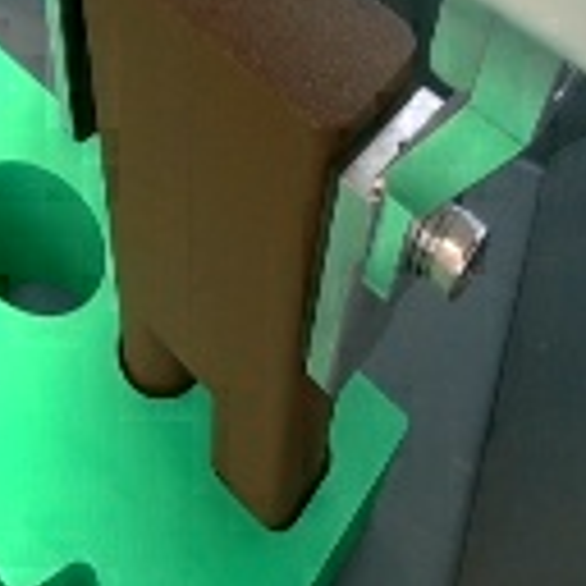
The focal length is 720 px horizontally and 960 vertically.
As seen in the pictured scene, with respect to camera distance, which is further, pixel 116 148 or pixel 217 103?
pixel 116 148

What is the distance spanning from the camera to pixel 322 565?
185 millimetres

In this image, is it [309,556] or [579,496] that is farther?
[579,496]

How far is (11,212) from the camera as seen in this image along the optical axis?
24.3cm

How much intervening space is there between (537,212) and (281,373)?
0.20 meters

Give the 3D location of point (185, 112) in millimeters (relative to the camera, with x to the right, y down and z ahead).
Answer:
(-19, -24, 125)

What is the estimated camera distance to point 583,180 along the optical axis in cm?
29.7

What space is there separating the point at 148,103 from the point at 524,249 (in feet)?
0.69

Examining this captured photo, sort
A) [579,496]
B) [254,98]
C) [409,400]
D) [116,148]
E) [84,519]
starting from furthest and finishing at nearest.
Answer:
[409,400] → [579,496] → [84,519] → [116,148] → [254,98]

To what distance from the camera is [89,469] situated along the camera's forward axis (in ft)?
0.60

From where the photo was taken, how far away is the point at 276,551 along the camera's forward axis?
0.601 feet

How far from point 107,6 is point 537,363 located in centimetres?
18.5

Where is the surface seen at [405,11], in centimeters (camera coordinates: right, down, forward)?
(4.5, -8.7, 31.1)

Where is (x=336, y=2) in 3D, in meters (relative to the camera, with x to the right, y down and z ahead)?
(0.007, -0.035, 0.120)

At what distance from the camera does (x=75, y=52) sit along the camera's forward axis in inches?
5.83

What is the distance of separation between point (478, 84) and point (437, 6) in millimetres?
219

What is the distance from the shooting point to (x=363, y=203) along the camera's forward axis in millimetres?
109

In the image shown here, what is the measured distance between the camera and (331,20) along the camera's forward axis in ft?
0.39

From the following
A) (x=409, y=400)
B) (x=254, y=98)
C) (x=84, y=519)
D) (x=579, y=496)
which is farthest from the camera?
(x=409, y=400)

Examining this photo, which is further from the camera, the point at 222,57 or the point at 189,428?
the point at 189,428

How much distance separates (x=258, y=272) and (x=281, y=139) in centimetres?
2.5

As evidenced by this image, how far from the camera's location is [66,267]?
0.26m

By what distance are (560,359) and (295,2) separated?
16.9cm
